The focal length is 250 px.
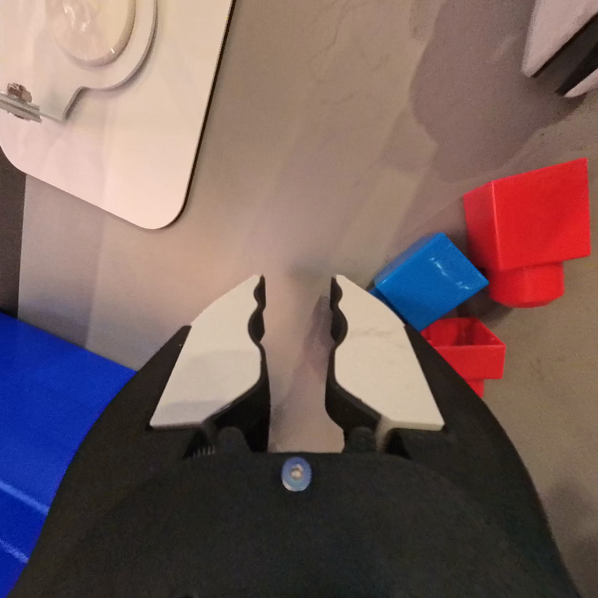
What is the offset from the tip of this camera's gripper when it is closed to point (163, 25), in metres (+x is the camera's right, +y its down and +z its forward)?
(-0.079, -0.150, 0.004)

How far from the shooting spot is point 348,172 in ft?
0.470

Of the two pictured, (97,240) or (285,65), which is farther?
(97,240)

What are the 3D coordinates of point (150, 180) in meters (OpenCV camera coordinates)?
(-0.101, -0.080, 0.170)

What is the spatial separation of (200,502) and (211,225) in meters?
0.158

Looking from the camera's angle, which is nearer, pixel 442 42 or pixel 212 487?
pixel 212 487

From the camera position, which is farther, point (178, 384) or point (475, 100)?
point (475, 100)

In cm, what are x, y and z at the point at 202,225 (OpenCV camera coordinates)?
(-6.6, -5.0, 17.2)

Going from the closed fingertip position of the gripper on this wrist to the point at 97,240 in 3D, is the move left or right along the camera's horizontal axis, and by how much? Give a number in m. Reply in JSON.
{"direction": "left", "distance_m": 0.157}

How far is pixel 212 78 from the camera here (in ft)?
0.482

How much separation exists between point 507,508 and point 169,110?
0.742 ft

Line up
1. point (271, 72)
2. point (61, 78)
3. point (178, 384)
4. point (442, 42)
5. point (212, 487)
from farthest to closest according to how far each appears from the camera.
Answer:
1. point (61, 78)
2. point (271, 72)
3. point (442, 42)
4. point (178, 384)
5. point (212, 487)

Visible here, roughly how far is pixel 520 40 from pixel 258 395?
0.617ft

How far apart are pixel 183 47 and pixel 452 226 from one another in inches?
7.30

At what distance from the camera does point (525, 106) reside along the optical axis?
0.389 feet

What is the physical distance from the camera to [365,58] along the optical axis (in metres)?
0.130

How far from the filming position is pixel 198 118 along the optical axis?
15.3 centimetres

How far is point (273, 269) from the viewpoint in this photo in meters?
0.167

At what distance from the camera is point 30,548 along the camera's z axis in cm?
22.9

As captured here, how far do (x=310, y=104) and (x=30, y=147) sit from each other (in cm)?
21.2

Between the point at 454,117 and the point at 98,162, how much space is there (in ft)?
0.738

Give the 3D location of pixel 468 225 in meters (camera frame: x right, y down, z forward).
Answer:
(0.089, -0.038, 0.131)

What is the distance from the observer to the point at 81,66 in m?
0.159

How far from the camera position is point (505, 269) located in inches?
4.24

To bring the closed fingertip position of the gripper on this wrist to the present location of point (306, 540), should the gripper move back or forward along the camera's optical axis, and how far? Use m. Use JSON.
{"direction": "back", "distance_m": 0.102}

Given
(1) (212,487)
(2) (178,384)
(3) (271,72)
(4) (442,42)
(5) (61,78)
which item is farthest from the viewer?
(5) (61,78)

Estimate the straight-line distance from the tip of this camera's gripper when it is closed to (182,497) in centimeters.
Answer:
11.0
